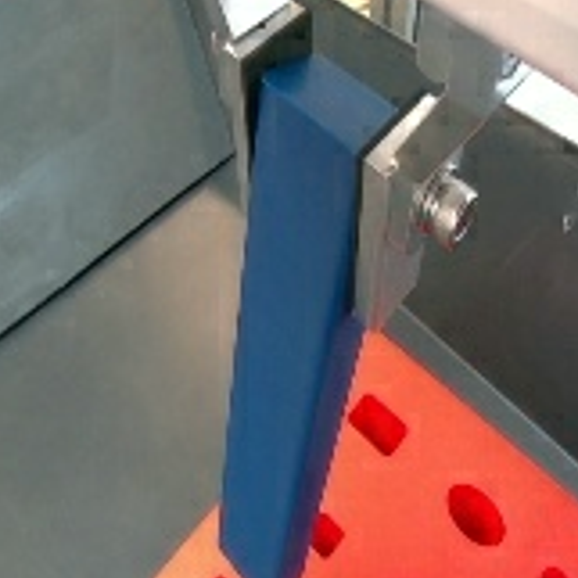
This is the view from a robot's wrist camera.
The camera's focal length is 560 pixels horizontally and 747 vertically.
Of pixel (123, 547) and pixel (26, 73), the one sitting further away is pixel (26, 73).
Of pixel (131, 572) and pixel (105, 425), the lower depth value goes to pixel (131, 572).
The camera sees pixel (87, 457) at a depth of 41.6 cm.
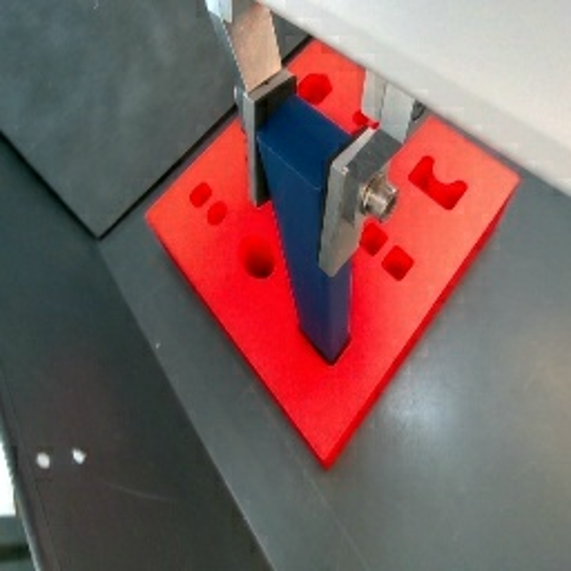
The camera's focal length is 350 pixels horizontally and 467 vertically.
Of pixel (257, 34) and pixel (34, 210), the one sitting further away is pixel (34, 210).
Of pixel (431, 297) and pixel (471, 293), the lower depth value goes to pixel (431, 297).
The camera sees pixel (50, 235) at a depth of 31.6 cm.
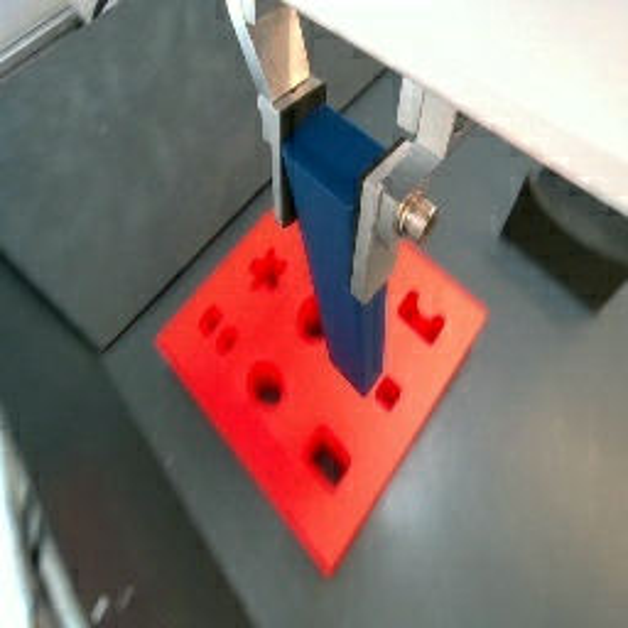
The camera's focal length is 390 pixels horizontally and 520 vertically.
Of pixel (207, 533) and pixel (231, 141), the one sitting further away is pixel (231, 141).
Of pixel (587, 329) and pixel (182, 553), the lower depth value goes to pixel (182, 553).
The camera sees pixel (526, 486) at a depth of 35.1 cm.
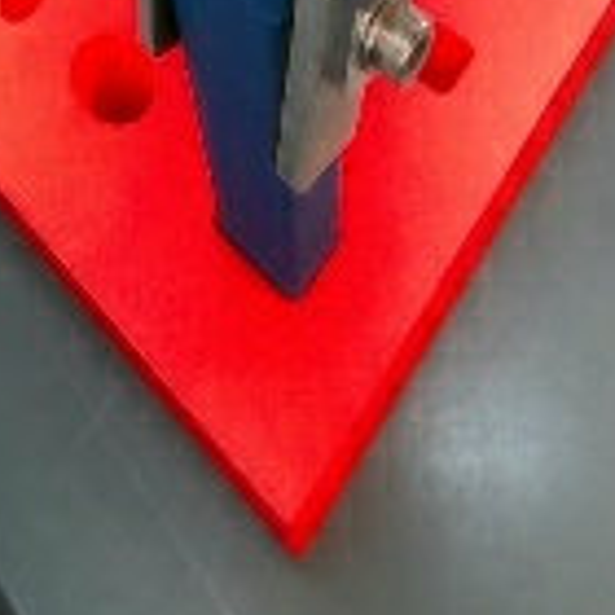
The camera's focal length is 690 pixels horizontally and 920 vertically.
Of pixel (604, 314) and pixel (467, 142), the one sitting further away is pixel (604, 314).
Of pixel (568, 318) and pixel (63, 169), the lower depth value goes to pixel (63, 169).
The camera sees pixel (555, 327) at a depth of 25.3 cm.
